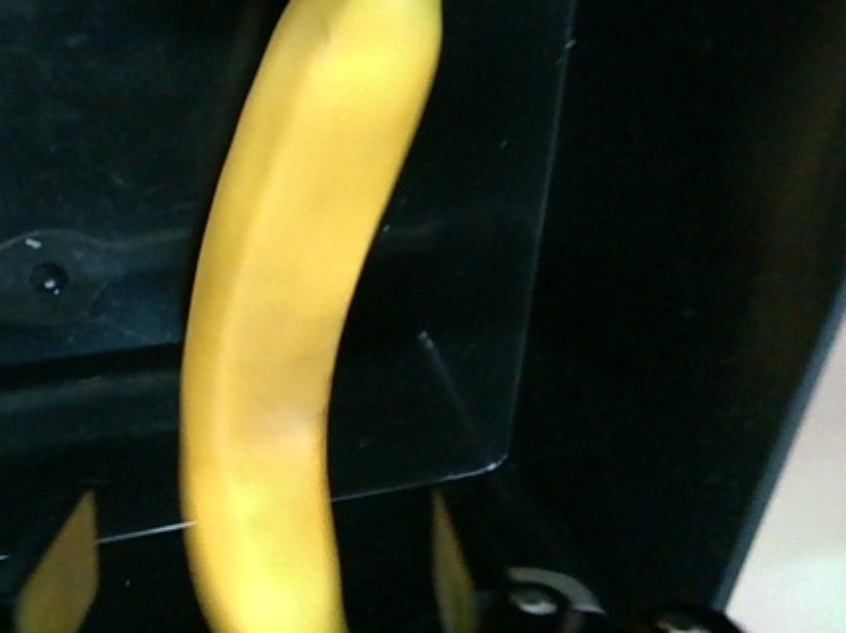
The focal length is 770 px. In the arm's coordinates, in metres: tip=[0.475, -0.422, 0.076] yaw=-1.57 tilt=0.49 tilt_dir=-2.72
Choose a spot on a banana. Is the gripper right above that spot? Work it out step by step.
Banana: pixel (299, 301)
Where the gripper would land: (244, 416)
Offset right in the image ≈ 0.016 m
Offset up in the image ≈ 0.029 m
Image right, in the arm's axes = (cos(yaw), sin(yaw)) = (cos(-1.57), sin(-1.57)) = (0.001, -1.000)
Image up, in the arm's axes = (-sin(yaw), cos(yaw)) = (1.000, 0.001)
Move = offset right × image right + offset up × image up = 0.016 × (0.001, -1.000) + 0.029 × (1.000, 0.001) = (0.029, -0.016) m
New position = tip + move = (0.475, -0.422) + (0.029, -0.016) = (0.504, -0.438) m
Length of the move = √(0.029² + (-0.016)²) = 0.033 m
Lined up (within 0.02 m)? 0.033 ≥ 0.02, so no
